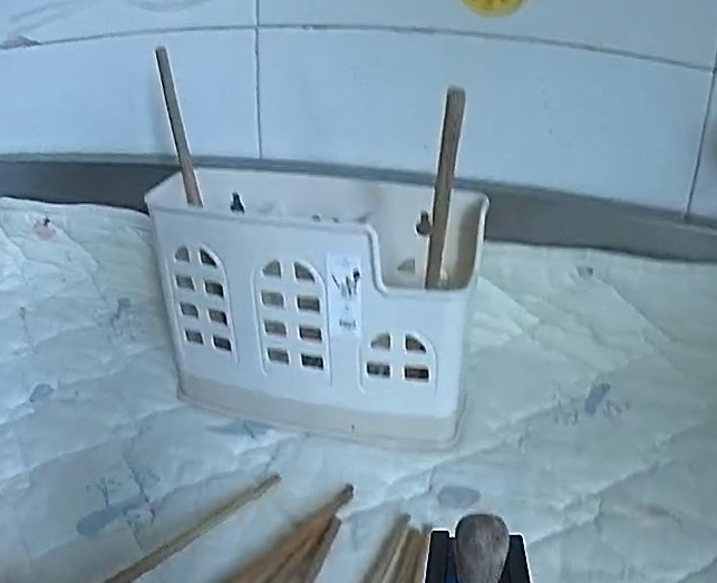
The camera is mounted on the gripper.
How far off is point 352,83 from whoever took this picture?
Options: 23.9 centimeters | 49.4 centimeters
49.4 centimeters
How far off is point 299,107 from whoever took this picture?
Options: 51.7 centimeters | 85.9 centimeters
51.7 centimeters
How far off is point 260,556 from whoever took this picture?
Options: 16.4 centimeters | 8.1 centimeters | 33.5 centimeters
33.5 centimeters
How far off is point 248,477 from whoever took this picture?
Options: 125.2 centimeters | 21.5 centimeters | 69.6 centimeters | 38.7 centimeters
38.7 centimeters
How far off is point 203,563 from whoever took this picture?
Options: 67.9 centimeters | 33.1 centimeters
33.1 centimeters
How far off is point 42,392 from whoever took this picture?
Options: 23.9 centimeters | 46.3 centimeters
46.3 centimeters
